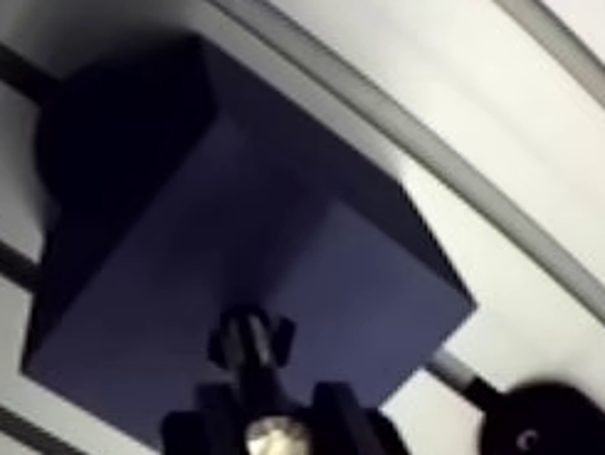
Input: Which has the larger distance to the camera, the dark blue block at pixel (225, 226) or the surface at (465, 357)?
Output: the surface at (465, 357)
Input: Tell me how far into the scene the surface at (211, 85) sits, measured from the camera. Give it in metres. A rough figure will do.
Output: 0.20 metres
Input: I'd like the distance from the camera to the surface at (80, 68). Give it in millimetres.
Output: 246 millimetres
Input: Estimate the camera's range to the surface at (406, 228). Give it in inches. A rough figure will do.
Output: 9 inches
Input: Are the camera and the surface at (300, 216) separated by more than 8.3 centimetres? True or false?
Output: true
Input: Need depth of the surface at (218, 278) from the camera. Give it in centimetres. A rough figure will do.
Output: 20 centimetres
